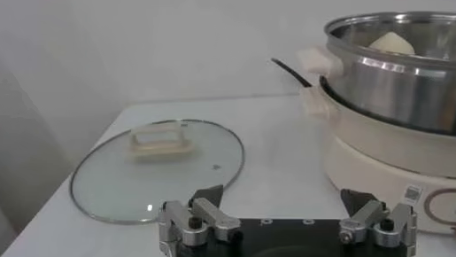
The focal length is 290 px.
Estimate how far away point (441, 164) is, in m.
0.30
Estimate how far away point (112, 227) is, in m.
0.37
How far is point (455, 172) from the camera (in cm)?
30.4
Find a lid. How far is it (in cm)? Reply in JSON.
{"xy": [170, 158], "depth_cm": 49.6}
